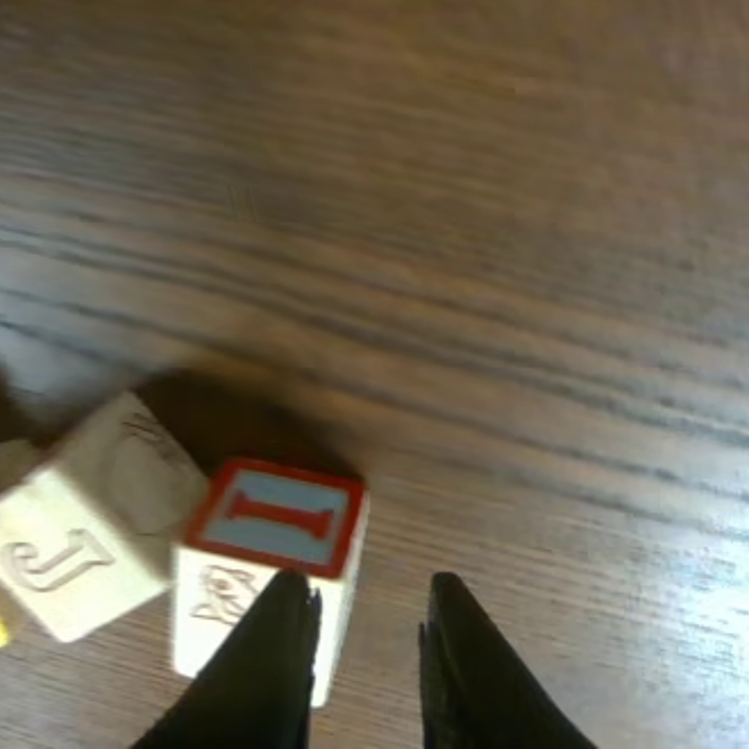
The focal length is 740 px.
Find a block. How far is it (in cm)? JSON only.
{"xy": [69, 541], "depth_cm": 12.9}
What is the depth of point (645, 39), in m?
0.113
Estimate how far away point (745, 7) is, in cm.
10.9
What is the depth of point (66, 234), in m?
0.141
